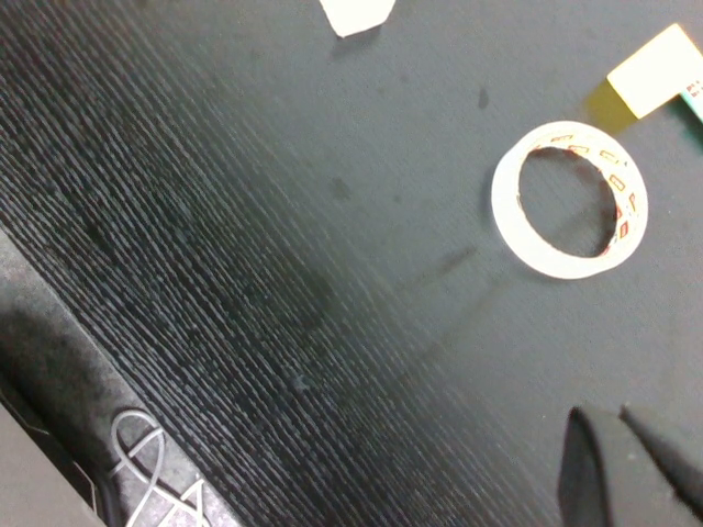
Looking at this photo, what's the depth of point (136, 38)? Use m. 0.38 meters.
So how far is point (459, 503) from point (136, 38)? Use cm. 32 centimeters.
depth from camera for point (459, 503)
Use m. 0.37 meters.
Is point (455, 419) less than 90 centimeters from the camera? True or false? True.
